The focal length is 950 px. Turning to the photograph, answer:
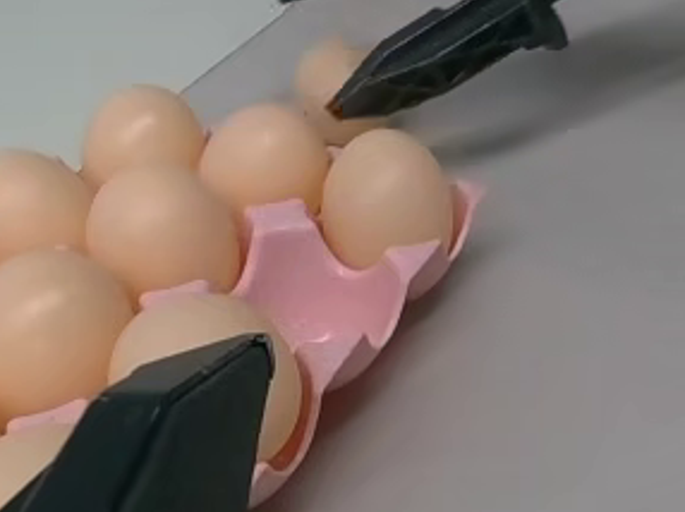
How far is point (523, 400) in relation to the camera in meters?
0.255

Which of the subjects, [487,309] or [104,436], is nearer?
[104,436]

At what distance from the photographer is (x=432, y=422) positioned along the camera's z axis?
25.4cm

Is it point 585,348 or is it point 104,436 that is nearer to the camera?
point 104,436

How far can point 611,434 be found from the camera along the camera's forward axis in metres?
0.239

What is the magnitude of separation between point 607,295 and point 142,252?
13.6cm

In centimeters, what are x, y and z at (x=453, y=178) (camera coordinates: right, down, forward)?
(4.2, -2.9, 35.0)

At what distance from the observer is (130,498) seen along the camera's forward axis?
70mm

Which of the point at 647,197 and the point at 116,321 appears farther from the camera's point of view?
the point at 647,197

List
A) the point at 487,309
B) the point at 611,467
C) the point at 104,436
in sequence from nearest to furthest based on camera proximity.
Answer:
the point at 104,436
the point at 611,467
the point at 487,309

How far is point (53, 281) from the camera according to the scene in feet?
0.809

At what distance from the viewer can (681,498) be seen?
0.717 ft

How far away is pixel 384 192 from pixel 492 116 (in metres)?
0.120

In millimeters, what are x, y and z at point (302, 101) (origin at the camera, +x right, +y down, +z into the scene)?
(-14, -59, 373)

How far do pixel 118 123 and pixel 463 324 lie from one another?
0.132 meters

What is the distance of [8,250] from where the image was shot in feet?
0.943

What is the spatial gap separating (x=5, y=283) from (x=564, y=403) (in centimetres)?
14.6

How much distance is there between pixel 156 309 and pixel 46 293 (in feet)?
0.116

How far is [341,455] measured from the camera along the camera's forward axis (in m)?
0.251

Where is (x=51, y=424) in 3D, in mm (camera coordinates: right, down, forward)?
(-59, 35, 203)

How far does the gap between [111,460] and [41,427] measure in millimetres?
136

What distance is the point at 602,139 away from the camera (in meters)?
0.357

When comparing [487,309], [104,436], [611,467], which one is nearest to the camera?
[104,436]
